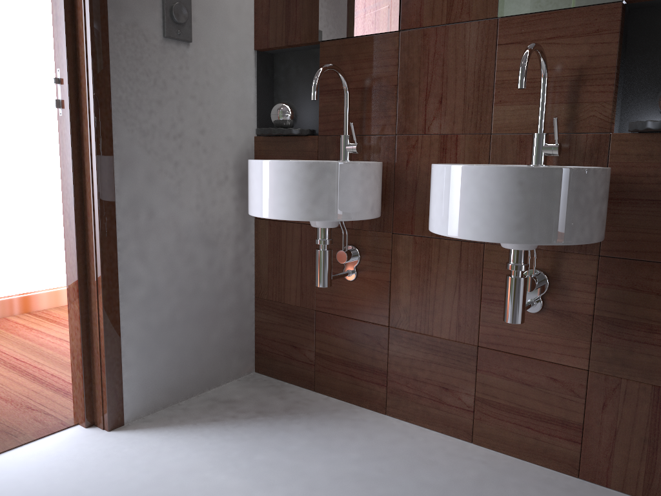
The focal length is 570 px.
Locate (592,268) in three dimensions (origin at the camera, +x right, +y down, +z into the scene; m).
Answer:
(0.70, 0.06, 1.52)

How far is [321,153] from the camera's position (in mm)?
2019

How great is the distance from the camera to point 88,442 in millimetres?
1762

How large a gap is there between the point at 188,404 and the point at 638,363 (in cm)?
144

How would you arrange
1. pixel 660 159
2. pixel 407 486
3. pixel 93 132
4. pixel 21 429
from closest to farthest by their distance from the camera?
pixel 660 159, pixel 407 486, pixel 93 132, pixel 21 429

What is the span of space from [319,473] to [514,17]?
54.1 inches

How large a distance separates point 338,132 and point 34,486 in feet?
4.55

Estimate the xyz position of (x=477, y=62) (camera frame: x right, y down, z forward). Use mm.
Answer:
(424, -533, 1645)

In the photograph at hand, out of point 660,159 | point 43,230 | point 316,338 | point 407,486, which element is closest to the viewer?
point 660,159

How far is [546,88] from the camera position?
4.89 feet

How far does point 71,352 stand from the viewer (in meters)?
1.85

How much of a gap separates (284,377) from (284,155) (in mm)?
860

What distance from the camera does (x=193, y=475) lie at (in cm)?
159

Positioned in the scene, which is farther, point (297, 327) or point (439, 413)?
point (297, 327)

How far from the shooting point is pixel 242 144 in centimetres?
216

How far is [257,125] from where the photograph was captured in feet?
7.24

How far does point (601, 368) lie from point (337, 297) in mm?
881

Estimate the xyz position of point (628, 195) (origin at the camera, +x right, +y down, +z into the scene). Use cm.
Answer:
(76, -13, 145)

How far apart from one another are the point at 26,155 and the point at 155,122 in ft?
5.33

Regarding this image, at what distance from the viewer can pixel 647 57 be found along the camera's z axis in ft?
4.89

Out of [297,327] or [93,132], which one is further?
[297,327]

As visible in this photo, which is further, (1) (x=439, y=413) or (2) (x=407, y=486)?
(1) (x=439, y=413)

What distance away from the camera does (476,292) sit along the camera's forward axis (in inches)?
68.1
